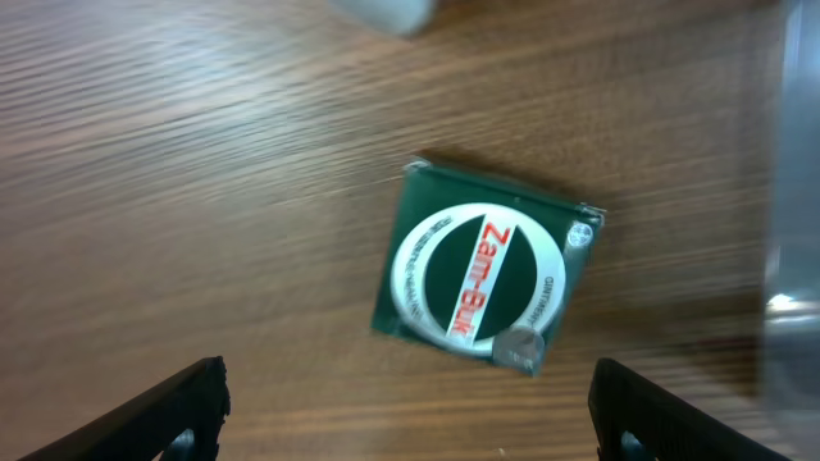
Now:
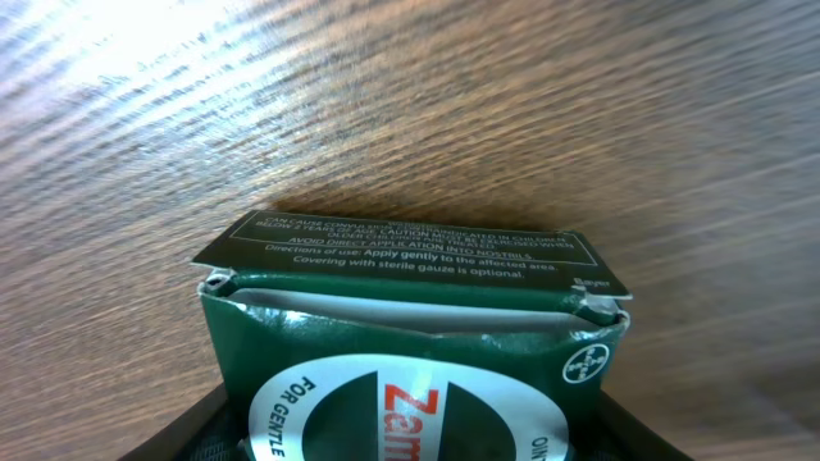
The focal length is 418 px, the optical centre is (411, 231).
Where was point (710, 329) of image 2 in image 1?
[648, 263]
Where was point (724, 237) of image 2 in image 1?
[655, 201]
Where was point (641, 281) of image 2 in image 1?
[608, 223]
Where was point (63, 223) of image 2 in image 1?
[286, 142]
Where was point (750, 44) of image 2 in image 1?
[666, 96]
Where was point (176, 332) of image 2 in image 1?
[324, 222]
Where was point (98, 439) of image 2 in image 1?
[238, 301]
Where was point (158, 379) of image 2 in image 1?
[299, 257]
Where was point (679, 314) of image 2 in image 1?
[630, 250]
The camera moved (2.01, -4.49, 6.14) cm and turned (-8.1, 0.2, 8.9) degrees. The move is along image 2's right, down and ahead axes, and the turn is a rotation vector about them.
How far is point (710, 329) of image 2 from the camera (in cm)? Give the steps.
In image 1: (648, 263)
Lens distortion: small
Corrected for the turn = (648, 263) rotated by (8.1, -0.2, -8.9) degrees = (645, 167)
Parallax in y = 167 − 329 = -162 px
Pixels from centre = 167 − 231 = -64 px
Depth = (focal length × move down − pixels from centre × move ahead) ÷ parallax = (418 × (-4.49) − (-64) × 6.14) ÷ (-162) = (-1876.82 − (-392.96)) ÷ (-162) = -1483.86 ÷ (-162) = 9.2 cm
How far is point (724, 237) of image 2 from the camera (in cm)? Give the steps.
In image 1: (655, 201)
Lens distortion: small
Corrected for the turn = (655, 201) rotated by (8.1, -0.2, -8.9) degrees = (647, 102)
Parallax in y = 102 − 237 = -135 px
Pixels from centre = 102 − 231 = -129 px
Depth = (focal length × move down − pixels from centre × move ahead) ÷ parallax = (418 × (-4.49) − (-129) × 6.14) ÷ (-135) = (-1876.82 − (-792.06)) ÷ (-135) = -1084.76 ÷ (-135) = 8.0 cm
